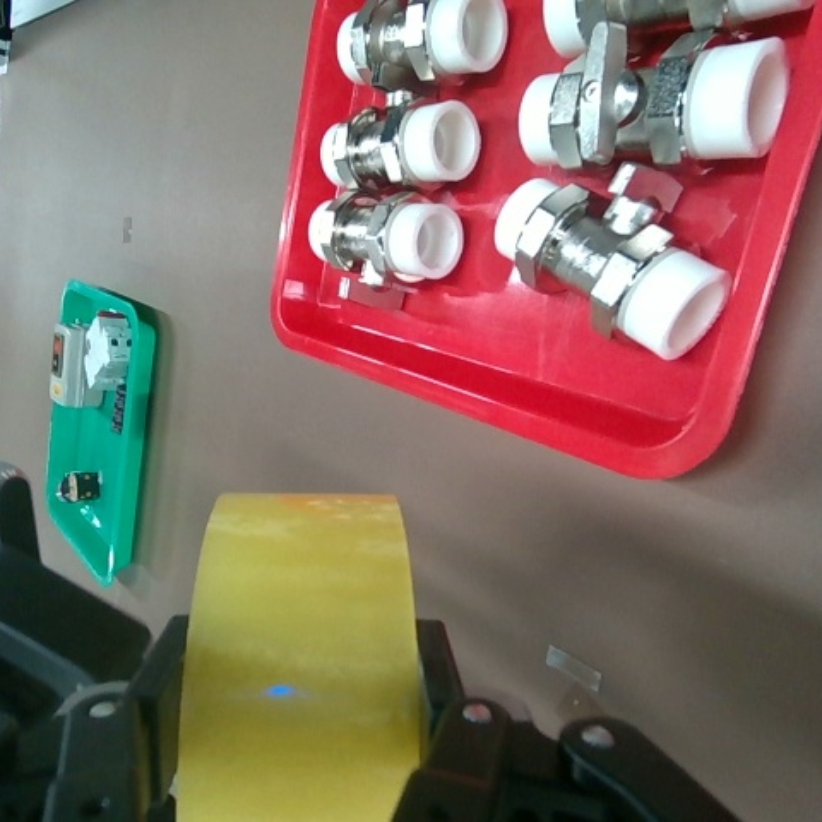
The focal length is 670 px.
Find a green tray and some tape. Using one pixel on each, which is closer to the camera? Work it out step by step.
Green tray: at (98, 526), depth ~ 87.2 cm
Tape: at (303, 692), depth ~ 12.6 cm
Depths: 12.6 < 87.2
Closer: tape
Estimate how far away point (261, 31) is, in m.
0.559
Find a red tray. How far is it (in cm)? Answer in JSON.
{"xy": [509, 355], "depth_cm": 36.6}
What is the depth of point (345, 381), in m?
0.480
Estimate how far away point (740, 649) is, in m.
0.279
